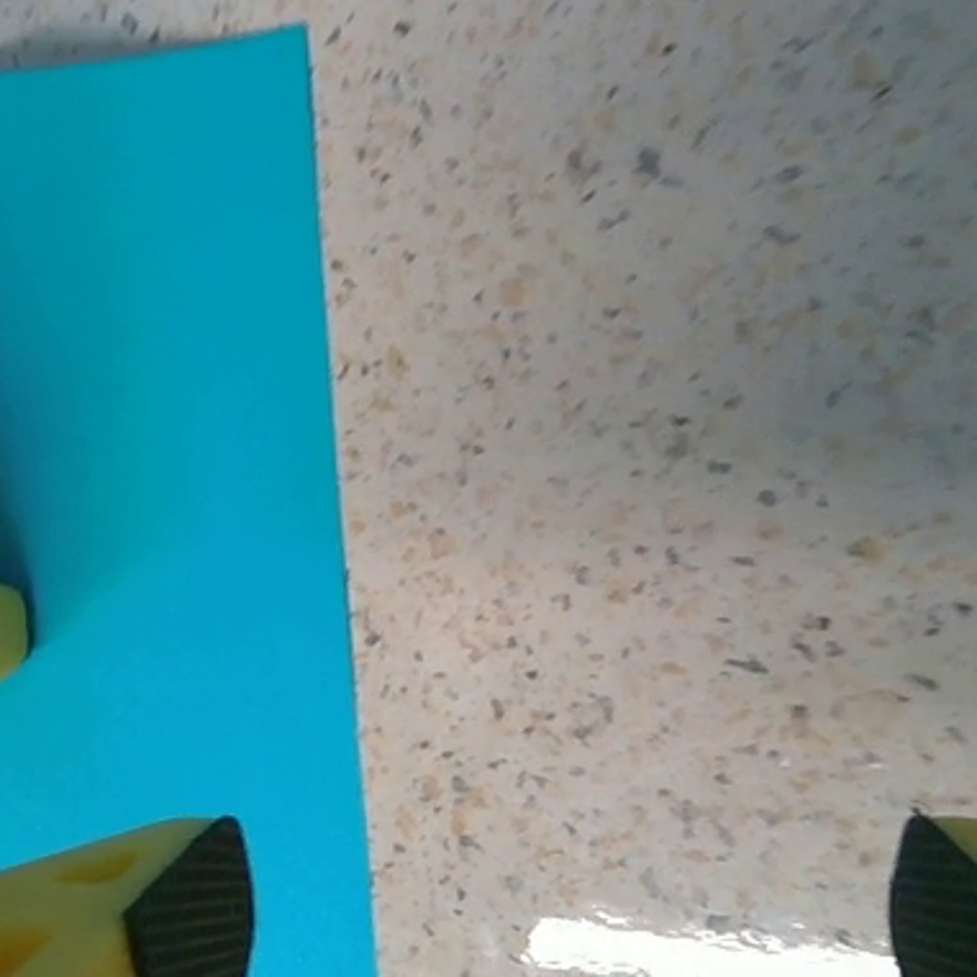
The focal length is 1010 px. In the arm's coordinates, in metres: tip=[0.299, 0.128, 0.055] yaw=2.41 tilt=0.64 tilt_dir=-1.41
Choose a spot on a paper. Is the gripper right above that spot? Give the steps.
Paper: pixel (142, 383)
Spot straight below the gripper: (752, 725)
Gap right in the image ≈ -0.118 m
Gap up in the image ≈ 0.049 m
Image right, in the arm's axes = (cos(yaw), sin(yaw)) = (cos(2.41), sin(2.41)) = (-0.744, 0.668)
Image up, in the arm's axes = (-sin(yaw), cos(yaw)) = (-0.668, -0.744)
Move = gap right × image right + gap up × image up = -0.118 × (-0.744, 0.668) + 0.049 × (-0.668, -0.744) = (0.055, -0.115) m
Target = tip + move = (0.299, 0.128) + (0.055, -0.115) = (0.354, 0.013) m
Distance to move = √(0.055² + (-0.115)²) = 0.127 m
Lined up (within 0.02 m)? 0.127 ≥ 0.02, so no
